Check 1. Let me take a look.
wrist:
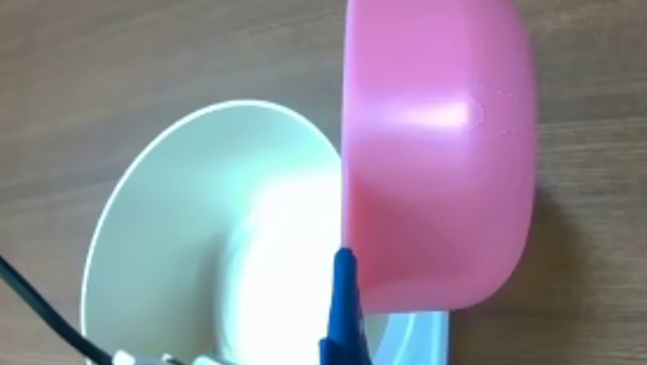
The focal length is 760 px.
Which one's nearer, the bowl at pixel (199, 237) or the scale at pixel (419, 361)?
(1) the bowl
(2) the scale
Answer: 2
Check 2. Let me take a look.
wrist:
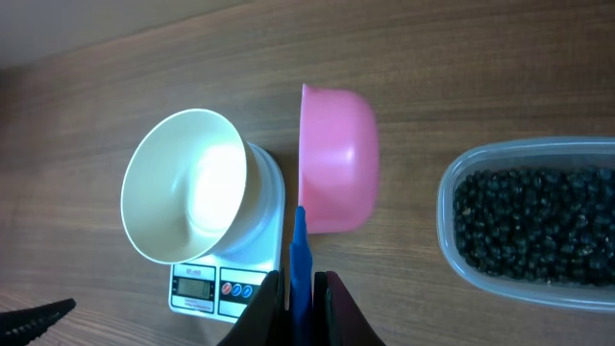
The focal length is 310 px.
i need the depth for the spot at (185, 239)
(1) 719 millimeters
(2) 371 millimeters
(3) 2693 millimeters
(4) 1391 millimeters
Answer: 2
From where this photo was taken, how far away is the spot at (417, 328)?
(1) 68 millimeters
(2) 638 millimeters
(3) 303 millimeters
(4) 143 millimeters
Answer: 3
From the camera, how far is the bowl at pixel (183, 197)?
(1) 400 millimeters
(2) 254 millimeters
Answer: 1
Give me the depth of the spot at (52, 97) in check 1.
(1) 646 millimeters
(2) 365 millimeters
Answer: 1
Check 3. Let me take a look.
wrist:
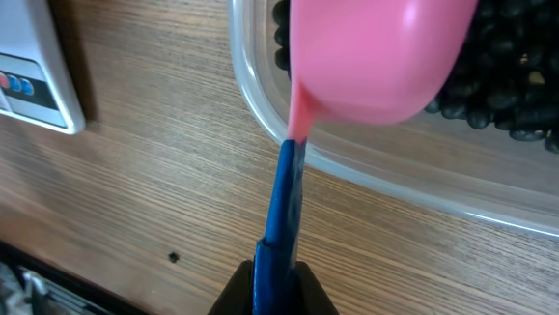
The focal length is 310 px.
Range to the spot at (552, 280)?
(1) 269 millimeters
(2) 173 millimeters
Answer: 2
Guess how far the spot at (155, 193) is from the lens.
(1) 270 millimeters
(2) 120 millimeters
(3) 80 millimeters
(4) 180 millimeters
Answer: 1
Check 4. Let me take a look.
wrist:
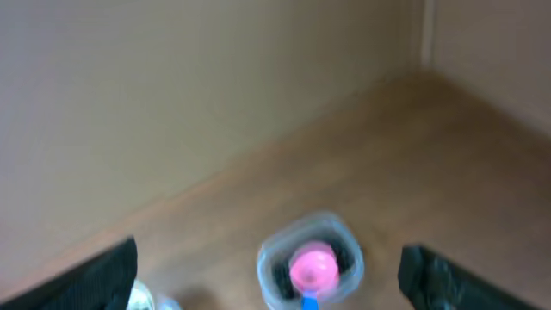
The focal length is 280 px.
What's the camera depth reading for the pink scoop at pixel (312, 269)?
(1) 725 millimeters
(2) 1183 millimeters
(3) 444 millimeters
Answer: 3
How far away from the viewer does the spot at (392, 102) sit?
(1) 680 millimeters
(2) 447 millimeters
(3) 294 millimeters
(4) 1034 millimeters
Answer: 1
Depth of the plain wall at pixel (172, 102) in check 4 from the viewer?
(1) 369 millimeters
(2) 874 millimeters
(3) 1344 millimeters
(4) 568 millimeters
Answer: 4
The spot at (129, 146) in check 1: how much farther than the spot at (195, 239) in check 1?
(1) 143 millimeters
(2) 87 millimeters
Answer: 1
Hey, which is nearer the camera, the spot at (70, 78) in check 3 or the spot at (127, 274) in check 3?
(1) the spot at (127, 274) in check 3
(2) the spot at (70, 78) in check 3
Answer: 2
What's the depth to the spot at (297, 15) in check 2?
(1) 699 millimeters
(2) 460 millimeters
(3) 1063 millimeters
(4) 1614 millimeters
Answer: 2
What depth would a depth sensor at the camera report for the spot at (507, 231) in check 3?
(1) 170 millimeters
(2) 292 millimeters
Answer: 1
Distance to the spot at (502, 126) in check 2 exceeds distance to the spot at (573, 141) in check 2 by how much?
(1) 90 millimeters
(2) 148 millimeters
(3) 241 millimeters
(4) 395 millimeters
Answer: 1
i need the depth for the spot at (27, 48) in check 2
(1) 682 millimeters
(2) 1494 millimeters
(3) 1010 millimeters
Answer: 1
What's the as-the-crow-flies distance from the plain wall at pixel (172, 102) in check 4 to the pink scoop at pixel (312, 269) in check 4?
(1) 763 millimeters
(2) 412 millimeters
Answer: 2
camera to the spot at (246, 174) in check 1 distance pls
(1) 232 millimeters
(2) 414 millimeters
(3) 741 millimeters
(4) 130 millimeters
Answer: 2
